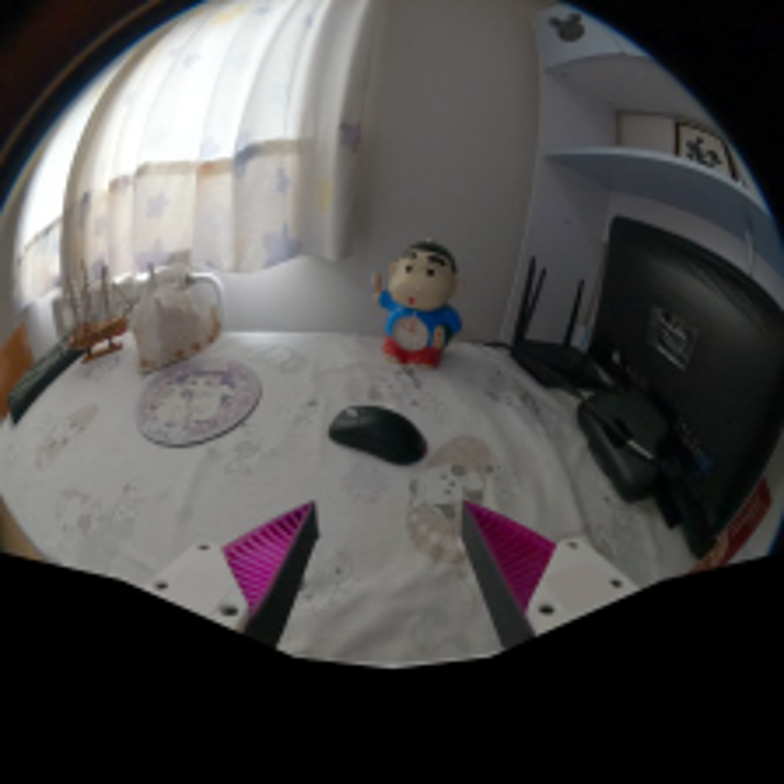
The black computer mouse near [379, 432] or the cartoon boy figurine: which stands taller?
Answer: the cartoon boy figurine
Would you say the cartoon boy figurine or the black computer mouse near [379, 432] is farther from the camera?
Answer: the cartoon boy figurine
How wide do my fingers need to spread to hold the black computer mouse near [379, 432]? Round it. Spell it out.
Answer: six centimetres
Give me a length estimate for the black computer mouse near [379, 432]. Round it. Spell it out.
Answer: eleven centimetres
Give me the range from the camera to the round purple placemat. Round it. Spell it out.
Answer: forty centimetres
